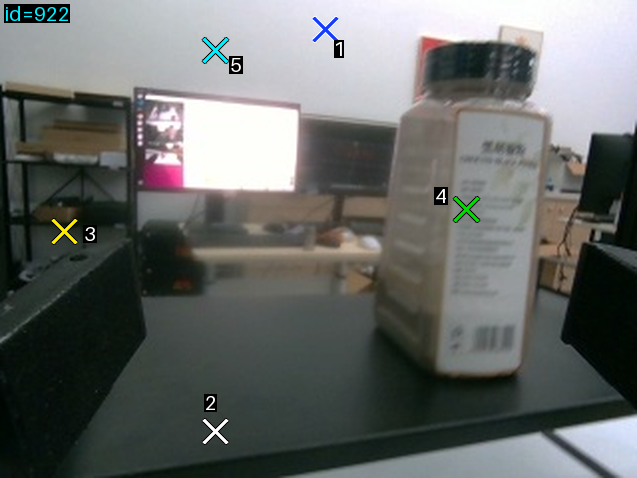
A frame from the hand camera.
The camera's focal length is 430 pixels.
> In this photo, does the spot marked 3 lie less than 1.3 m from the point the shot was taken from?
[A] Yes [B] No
B
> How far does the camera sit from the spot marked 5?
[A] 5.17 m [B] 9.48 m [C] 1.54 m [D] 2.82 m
D
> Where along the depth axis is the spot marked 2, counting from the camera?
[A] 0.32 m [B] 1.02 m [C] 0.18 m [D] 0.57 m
C
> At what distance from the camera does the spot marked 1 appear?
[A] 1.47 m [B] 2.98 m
B
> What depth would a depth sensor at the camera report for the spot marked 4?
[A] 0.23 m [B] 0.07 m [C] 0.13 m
A
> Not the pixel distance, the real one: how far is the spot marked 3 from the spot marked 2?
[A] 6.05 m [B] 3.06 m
B
